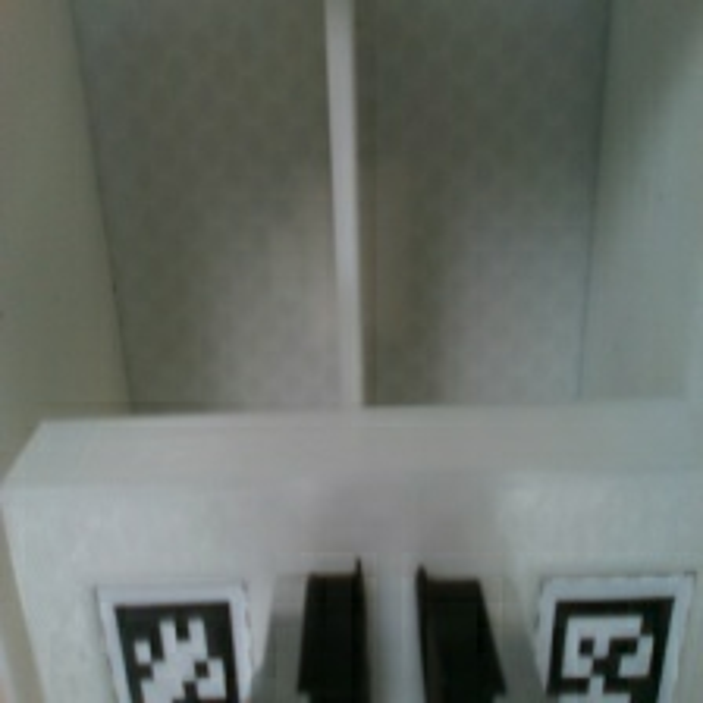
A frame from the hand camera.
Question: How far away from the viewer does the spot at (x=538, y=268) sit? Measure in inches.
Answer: 5.0

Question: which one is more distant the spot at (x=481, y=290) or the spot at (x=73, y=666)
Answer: spot at (x=481, y=290)

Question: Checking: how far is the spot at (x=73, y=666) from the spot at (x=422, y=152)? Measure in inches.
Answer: 3.6

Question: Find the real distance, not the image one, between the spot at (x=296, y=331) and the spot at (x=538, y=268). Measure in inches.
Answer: 2.5

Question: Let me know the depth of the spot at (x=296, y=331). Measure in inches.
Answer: 5.3

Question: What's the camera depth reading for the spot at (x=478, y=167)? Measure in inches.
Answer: 4.8

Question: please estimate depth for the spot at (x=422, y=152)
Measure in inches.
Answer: 4.7

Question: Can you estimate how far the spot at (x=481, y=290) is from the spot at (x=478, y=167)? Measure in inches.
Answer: 0.7

